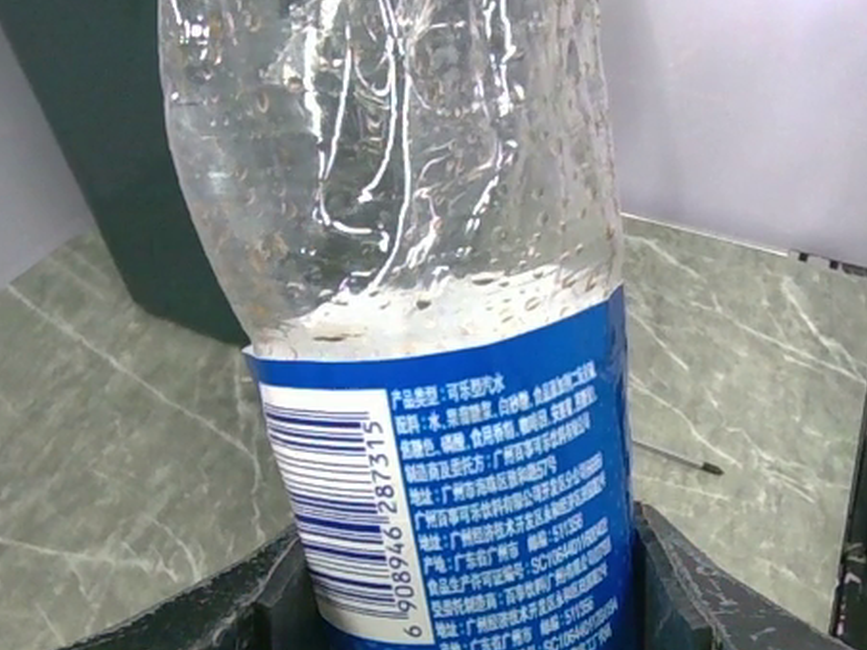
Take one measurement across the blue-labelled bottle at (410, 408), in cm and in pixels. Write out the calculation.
Actual span ≈ 4.6 cm
Opposite edges: (268, 424), (625, 385)
Span in pixels = √((625 − 268)² + (424 − 385)²) = 359 px
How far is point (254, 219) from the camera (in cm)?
9.2
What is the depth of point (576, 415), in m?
0.102
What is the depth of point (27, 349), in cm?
64.6
